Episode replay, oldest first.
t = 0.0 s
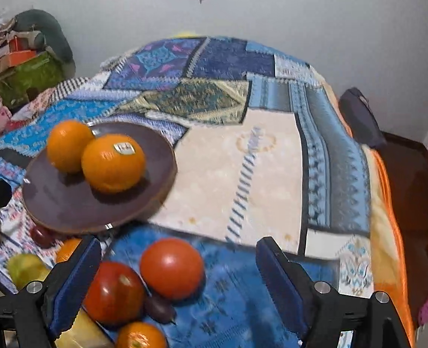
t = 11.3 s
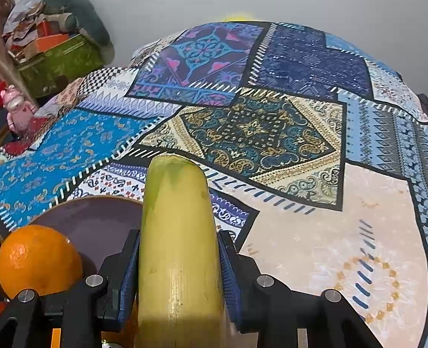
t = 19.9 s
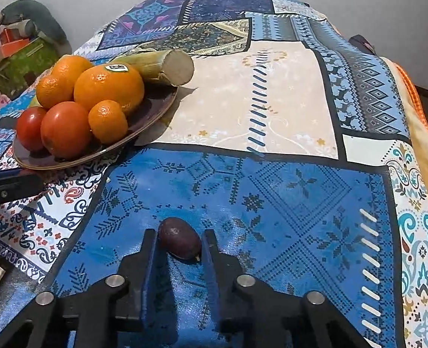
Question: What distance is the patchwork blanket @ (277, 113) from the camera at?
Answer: About 18.4 cm

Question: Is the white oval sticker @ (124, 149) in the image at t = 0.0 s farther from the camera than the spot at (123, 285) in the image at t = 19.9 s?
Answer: Yes

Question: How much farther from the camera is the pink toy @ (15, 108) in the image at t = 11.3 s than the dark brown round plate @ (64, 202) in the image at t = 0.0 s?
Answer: 41.2 cm

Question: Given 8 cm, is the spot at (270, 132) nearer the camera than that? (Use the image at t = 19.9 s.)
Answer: No

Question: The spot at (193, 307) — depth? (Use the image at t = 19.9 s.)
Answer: About 10.2 cm

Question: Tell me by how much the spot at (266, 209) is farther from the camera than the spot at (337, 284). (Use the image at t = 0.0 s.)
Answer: About 5.6 cm

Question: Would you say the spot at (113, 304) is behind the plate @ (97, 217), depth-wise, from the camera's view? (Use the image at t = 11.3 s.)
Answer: No

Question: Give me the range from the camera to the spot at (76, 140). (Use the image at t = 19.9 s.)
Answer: About 15.4 cm

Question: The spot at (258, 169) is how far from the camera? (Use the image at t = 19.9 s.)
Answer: About 15.4 cm

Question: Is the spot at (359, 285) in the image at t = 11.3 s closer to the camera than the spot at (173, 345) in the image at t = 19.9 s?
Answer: No

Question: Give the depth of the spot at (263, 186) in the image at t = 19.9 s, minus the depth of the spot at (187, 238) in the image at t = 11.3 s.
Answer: 5.3 cm

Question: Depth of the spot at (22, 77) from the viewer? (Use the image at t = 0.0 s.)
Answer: About 98.9 cm

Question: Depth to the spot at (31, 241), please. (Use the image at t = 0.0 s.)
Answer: About 17.1 cm

